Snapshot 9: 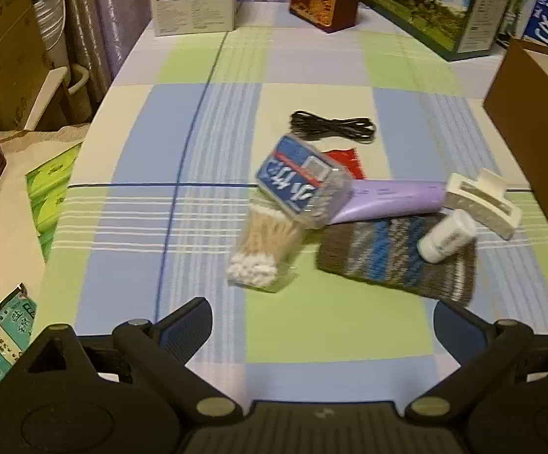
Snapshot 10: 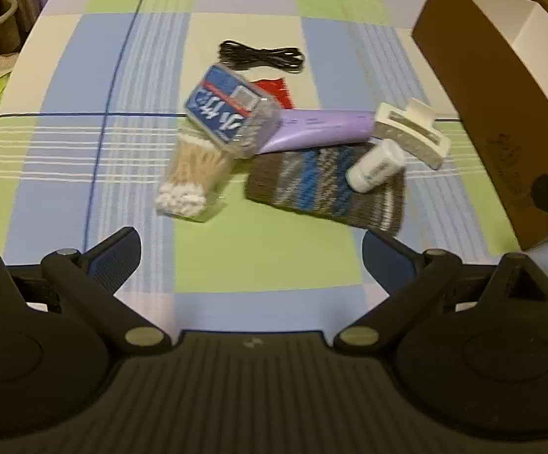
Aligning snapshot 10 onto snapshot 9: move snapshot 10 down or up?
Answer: down
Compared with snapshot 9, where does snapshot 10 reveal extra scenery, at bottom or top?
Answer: bottom
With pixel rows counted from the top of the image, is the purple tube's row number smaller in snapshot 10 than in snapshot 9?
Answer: yes
